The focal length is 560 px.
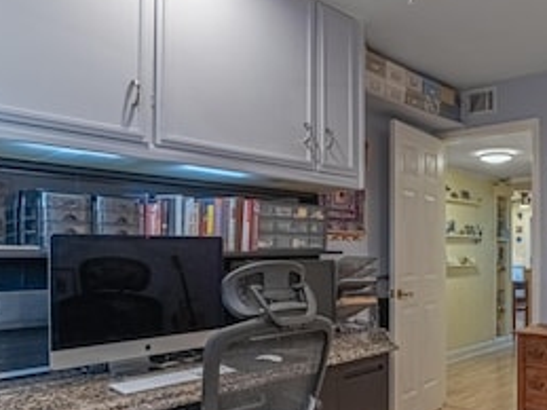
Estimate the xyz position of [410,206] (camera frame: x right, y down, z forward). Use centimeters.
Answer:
(99, 1, 382)

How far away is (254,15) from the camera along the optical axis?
2629 millimetres

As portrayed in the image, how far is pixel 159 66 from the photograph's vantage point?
2332 millimetres

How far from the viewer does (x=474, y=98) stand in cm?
415

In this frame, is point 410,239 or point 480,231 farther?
point 480,231

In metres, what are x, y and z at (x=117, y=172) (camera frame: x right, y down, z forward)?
(-0.64, -0.14, 2.64)

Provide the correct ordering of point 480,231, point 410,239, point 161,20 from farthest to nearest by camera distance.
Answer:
1. point 480,231
2. point 410,239
3. point 161,20

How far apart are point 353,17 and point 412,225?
4.91 ft

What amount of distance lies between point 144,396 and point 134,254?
0.56 meters

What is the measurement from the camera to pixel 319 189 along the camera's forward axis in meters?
3.25

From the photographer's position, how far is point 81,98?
2147 millimetres

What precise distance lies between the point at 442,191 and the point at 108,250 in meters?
2.74

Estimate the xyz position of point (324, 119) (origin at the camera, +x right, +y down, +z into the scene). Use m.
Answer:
(0.29, -0.44, 2.91)

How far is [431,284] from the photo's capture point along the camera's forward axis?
4030 millimetres

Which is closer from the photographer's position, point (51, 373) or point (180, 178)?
point (51, 373)

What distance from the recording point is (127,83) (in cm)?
225

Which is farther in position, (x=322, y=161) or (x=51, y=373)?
(x=322, y=161)

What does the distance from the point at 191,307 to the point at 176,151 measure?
651 millimetres

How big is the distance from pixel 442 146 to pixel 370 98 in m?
0.95

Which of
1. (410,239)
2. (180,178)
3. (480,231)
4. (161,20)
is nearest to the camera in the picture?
(161,20)

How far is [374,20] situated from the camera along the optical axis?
3124mm

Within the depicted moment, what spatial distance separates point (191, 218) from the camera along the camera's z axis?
2.62 metres

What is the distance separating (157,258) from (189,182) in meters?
0.64
